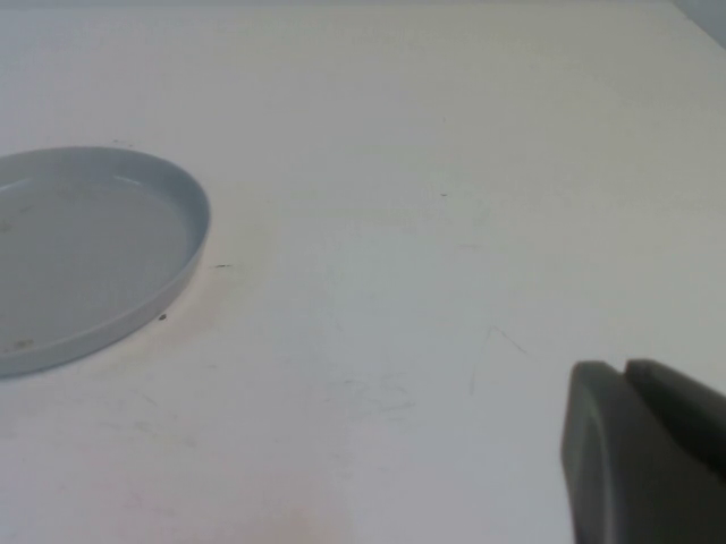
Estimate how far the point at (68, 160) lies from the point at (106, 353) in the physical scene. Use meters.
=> roughly 0.167 m
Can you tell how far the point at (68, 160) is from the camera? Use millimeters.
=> roughly 440 mm
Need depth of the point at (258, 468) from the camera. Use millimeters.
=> roughly 286 mm
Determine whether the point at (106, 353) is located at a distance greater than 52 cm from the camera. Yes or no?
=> no
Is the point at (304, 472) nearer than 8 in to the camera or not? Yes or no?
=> no
